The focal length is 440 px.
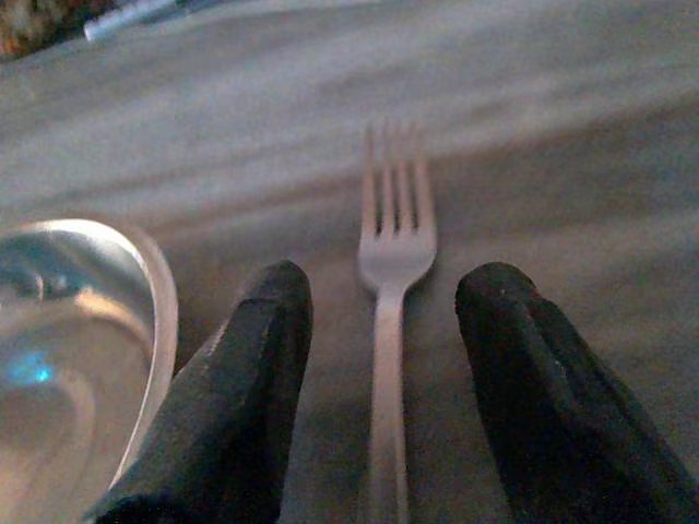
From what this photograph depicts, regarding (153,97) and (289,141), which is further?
(153,97)

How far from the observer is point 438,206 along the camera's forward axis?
13.6cm

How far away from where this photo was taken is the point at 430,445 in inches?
3.53

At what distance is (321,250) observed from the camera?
0.448ft

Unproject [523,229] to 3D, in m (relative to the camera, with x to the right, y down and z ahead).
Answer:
(0.048, -0.007, 0.122)

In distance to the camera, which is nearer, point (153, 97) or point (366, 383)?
point (366, 383)

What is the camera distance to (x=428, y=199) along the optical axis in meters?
0.139

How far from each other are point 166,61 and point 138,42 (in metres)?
0.073

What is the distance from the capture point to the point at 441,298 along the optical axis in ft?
0.373

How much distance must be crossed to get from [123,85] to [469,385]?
289 mm

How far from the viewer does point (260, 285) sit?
9.5cm

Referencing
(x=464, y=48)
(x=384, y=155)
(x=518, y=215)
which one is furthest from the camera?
(x=464, y=48)

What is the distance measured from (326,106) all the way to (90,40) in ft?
0.994

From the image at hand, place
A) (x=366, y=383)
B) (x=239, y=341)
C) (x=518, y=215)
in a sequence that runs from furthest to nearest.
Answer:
(x=518, y=215), (x=366, y=383), (x=239, y=341)

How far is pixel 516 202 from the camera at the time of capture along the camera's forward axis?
0.130 metres

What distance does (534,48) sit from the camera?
0.181 m

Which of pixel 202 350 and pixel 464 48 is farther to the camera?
pixel 464 48

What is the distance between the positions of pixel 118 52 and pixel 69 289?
26.7 centimetres

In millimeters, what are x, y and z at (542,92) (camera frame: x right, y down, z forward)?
(70, -58, 160)

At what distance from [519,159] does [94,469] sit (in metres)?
0.146

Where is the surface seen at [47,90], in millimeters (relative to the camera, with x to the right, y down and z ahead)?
(-221, -120, 323)

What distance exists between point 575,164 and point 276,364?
0.112 m

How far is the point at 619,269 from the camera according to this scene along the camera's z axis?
0.107m
